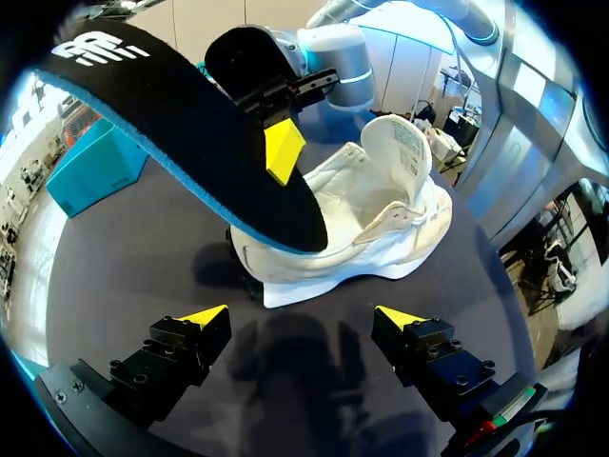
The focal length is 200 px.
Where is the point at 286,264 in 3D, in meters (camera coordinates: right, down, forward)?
(-0.011, 0.022, 0.144)

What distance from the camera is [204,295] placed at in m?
0.204

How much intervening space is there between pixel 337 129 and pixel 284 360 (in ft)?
1.512

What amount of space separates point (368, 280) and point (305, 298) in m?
0.078

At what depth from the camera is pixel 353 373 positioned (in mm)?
163

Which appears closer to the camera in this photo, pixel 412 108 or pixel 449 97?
pixel 449 97

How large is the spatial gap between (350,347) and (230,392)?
13.4 centimetres

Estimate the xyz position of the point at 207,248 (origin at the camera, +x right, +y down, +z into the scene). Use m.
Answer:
(-0.123, 0.019, 0.240)

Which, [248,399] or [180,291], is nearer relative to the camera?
[248,399]

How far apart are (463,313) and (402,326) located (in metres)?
0.221

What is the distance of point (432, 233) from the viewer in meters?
0.198

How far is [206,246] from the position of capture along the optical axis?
0.241 meters

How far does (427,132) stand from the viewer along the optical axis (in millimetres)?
1654

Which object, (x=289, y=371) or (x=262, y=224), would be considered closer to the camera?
(x=262, y=224)

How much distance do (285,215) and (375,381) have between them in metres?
0.188

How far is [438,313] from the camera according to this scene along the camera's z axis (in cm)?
19.5

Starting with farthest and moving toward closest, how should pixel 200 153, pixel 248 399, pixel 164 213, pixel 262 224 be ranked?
1. pixel 164 213
2. pixel 248 399
3. pixel 262 224
4. pixel 200 153

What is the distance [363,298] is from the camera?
210 mm

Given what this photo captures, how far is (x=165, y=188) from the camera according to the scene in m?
0.304

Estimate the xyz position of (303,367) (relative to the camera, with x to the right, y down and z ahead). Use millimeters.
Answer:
(0, 132, 167)

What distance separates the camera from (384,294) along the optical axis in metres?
0.212

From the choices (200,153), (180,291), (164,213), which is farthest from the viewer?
(164,213)

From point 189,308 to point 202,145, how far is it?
0.196 metres
